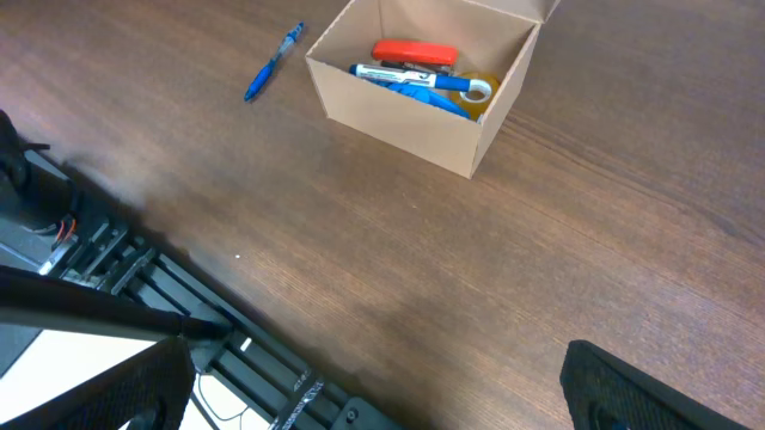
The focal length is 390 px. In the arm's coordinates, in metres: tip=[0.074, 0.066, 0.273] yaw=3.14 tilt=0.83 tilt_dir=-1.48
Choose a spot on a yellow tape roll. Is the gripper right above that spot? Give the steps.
Yellow tape roll: at (460, 97)
Going straight down, the gripper lands at: (413, 371)
Gap right in the image ≈ 0.064 m
Gap up in the image ≈ 0.296 m
Image right, in the arm's axes = (cos(yaw), sin(yaw)) = (cos(3.14), sin(3.14)) = (-1.000, 0.002)
Image up, in the arm's axes = (-sin(yaw), cos(yaw)) = (-0.002, -1.000)
Move = gap right × image right + gap up × image up = 0.064 × (-1.000, 0.002) + 0.296 × (-0.002, -1.000) = (-0.065, -0.296) m
Goal = tip + move = (0.074, 0.066) + (-0.065, -0.296) = (0.009, -0.230) m
Distance to move = √((-0.065)² + (-0.296)²) = 0.303 m
Lined up (within 0.02 m)? 0.303 ≥ 0.02, so no
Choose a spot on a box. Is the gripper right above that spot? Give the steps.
Box: at (490, 28)
Going straight down, the gripper lands at: (413, 371)
Gap right in the image ≈ 0.092 m
Gap up in the image ≈ 0.333 m
Image right, in the arm's axes = (cos(yaw), sin(yaw)) = (cos(3.14), sin(3.14)) = (-1.000, 0.002)
Image up, in the arm's axes = (-sin(yaw), cos(yaw)) = (-0.002, -1.000)
Move = gap right × image right + gap up × image up = 0.092 × (-1.000, 0.002) + 0.333 × (-0.002, -1.000) = (-0.093, -0.333) m
Goal = tip + move = (0.074, 0.066) + (-0.093, -0.333) = (-0.019, -0.267) m
Distance to move = √((-0.093)² + (-0.333)²) = 0.346 m
Lined up (within 0.02 m)? 0.346 ≥ 0.02, so no
